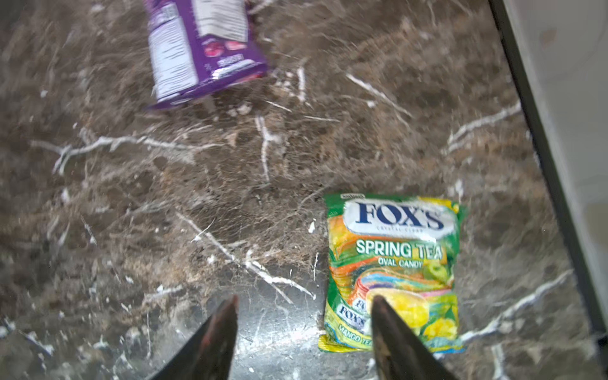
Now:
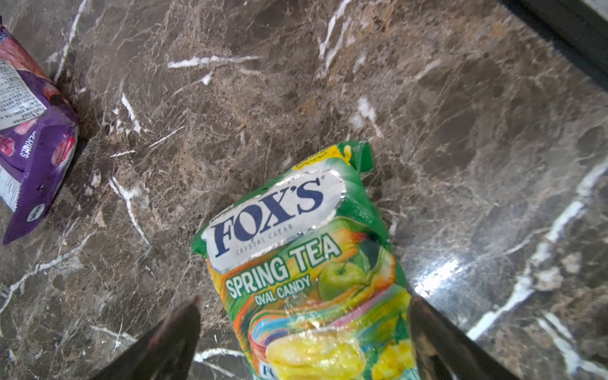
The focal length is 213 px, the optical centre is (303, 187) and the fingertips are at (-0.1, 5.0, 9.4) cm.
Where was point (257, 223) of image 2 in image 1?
[396, 218]
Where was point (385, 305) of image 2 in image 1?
[447, 297]
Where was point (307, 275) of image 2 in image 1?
[421, 261]
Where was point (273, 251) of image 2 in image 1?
[405, 239]
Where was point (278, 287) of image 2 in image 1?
[401, 259]
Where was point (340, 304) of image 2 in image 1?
[430, 285]
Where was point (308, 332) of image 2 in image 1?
[405, 292]
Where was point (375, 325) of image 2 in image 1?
[440, 304]
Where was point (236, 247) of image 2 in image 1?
[377, 224]
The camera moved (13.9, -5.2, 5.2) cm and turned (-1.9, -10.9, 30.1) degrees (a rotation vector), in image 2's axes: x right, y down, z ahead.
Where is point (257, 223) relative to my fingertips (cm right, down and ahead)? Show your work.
Same point in image 1: (396, 218)
Lens distortion: small
With the camera's turn undone = (396, 218) rotated by (1.9, 10.9, -30.1) degrees = (449, 147)
Shift in x = 449 - 257 = 192 px
Pixels from centre = 449 - 303 = 146 px
Depth = (focal length * move right - pixels from centre * move ahead) / shift = (213 * 13.9 - 146 * 5.2) / 192 = (2960.7 - 759.2) / 192 = 2201.5 / 192 = 11.5 cm
Right of the camera = (x - centre x) * depth / focal length = (257 - 303) * 11.5 / 213 = -2.5 cm
Down from the camera = (y - centre y) * depth / focal length = (223 - 187) * 11.5 / 213 = 1.9 cm
From the fingertips = (right, down, depth) - fingertips = (-2.5, 1.9, 11.5) - (-0.1, 5.0, 9.4) = (-2.4, -3.1, 2.1) cm
Between the fingers? no
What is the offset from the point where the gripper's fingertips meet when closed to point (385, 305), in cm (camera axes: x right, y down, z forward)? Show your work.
Same point in image 1: (447, 297)
Lens distortion: small
With the camera's turn undone = (447, 297) rotated by (1.9, 10.9, -30.1) degrees = (556, 195)
Shift in x = 556 - 385 = 171 px
Pixels from centre = 556 - 303 = 253 px
Depth = (focal length * move right - pixels from centre * move ahead) / shift = (213 * 13.9 - 253 * 5.2) / 171 = (2960.7 - 1315.6) / 171 = 1645.1 / 171 = 9.6 cm
Right of the camera ~ 3.7 cm
Down from the camera ~ 5.0 cm
From the fingertips = (right, down, depth) - fingertips = (3.7, 5.0, 9.6) - (-0.1, 5.0, 9.4) = (3.8, 0.0, 0.2) cm
Between the fingers? maybe
